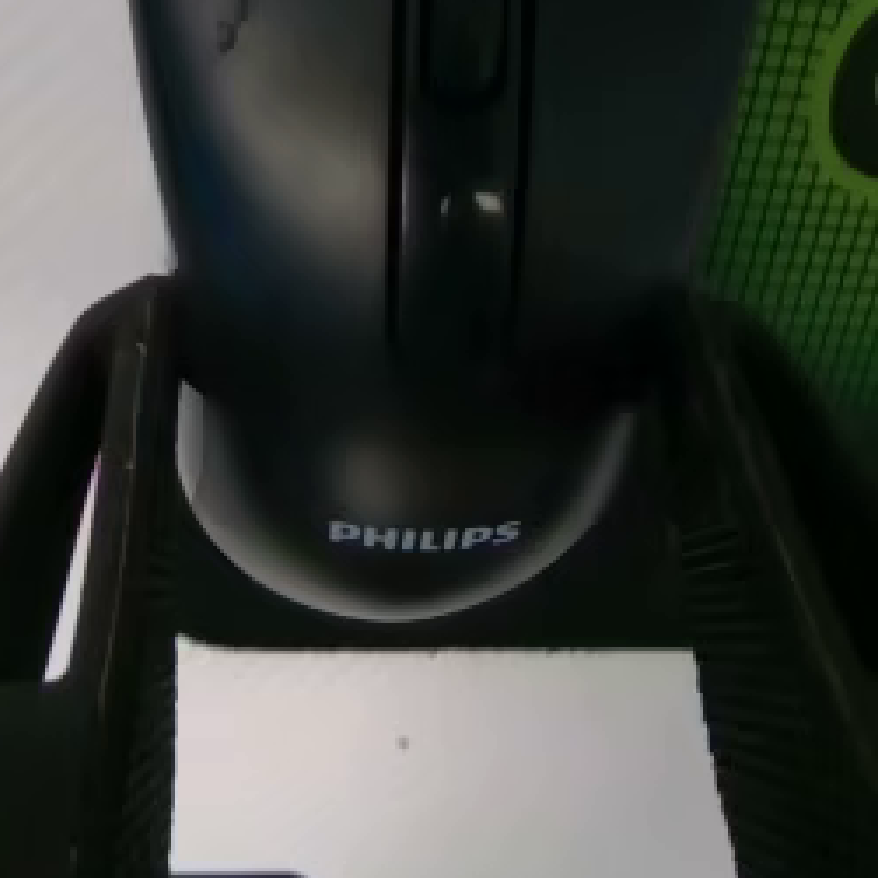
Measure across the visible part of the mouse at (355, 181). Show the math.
Physical size ~ 5.5 cm
Opposite edges: (159, 181), (718, 181)
Size in the image = 718 - 159 = 559 px
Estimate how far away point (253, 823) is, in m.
0.235
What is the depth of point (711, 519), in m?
0.101
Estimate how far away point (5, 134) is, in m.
0.171
